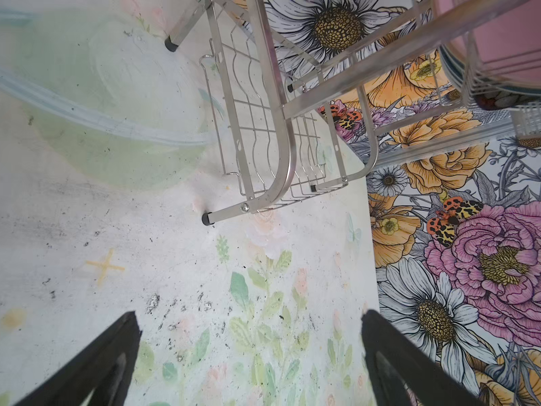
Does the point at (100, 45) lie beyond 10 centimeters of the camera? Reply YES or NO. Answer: YES.
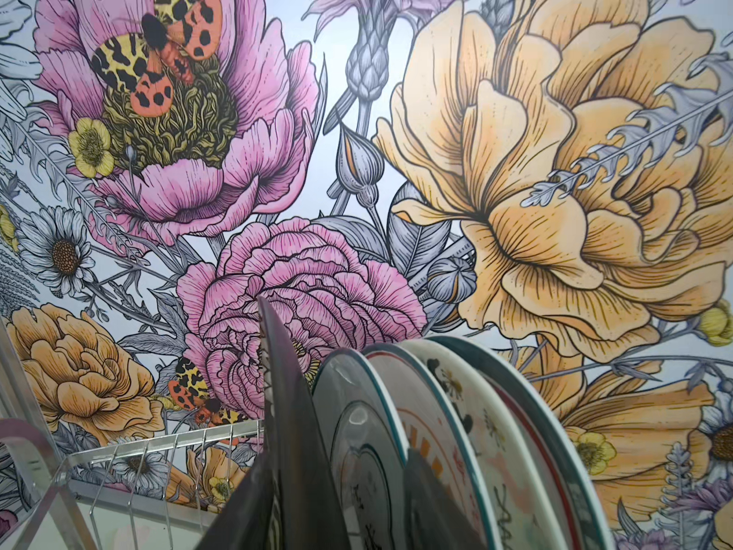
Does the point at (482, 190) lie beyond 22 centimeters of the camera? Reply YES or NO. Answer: YES.
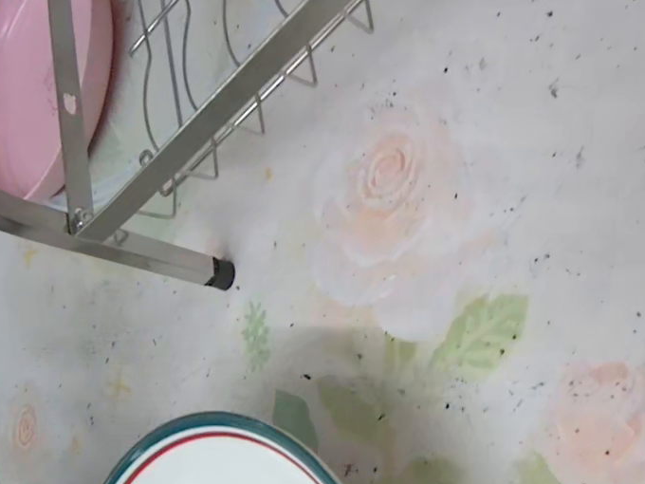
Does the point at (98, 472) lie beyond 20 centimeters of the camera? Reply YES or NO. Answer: YES.
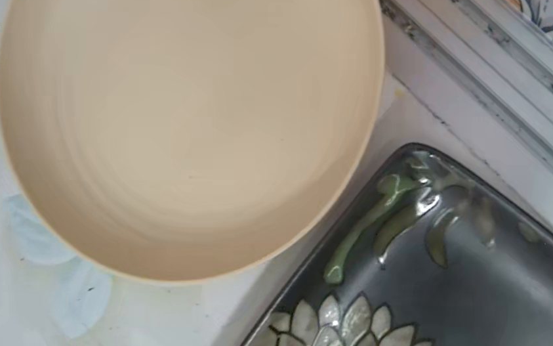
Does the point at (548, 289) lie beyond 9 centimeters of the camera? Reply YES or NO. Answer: YES.
